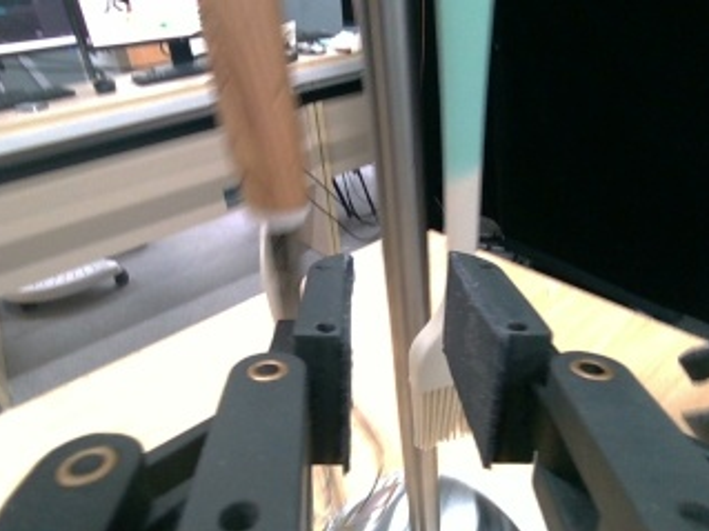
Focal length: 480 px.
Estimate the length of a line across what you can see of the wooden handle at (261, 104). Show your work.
Real size ≈ 1.8 cm
Edge pixels: (219, 112), (293, 99)
Size in the image = √((293 - 219)² + (112 - 99)²) = 75 px
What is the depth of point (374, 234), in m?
1.959
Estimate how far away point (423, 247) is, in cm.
18.7
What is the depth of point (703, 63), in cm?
98.8
